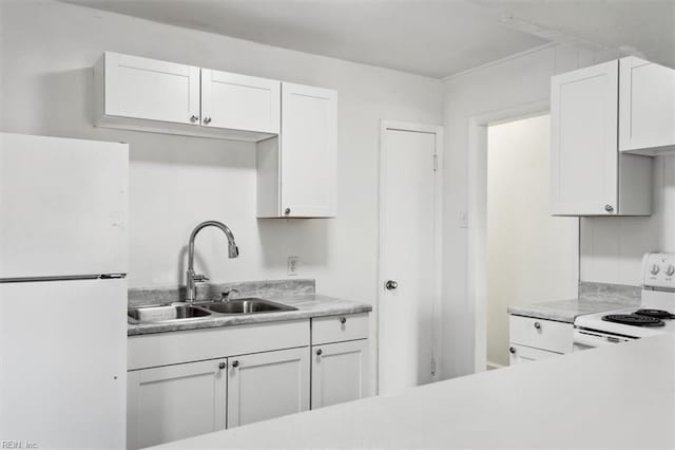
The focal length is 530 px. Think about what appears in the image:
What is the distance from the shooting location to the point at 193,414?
2.50 meters

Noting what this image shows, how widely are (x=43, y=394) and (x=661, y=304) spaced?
111 inches

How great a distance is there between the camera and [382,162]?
3.86 meters

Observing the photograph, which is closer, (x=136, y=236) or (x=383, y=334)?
(x=136, y=236)

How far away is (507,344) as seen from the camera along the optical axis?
4.62 meters

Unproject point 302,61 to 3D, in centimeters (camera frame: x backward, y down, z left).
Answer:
(-353, -108, 23)

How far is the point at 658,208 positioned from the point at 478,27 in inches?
54.8

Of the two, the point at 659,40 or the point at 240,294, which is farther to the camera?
the point at 240,294

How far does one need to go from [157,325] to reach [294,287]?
3.92ft

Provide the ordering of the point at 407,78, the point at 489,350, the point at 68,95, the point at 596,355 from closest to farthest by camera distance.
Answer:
the point at 596,355, the point at 68,95, the point at 407,78, the point at 489,350

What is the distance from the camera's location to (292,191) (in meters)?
3.13

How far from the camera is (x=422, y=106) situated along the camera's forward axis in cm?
405

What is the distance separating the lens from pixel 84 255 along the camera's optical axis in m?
2.14

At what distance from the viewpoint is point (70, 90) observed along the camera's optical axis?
2787 mm

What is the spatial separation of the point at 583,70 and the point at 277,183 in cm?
177

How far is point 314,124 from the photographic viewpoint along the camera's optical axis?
3207 millimetres

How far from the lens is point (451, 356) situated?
13.2 ft

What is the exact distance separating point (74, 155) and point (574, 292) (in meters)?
2.80

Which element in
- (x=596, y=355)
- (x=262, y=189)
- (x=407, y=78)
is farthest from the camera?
(x=407, y=78)

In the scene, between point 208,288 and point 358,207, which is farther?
point 358,207

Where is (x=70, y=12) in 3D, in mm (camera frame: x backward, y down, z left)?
(-2789, -1108, 1394)

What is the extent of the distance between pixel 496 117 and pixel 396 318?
1.59 meters

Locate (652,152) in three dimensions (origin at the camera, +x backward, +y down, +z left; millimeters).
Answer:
(-2723, -368, -1602)
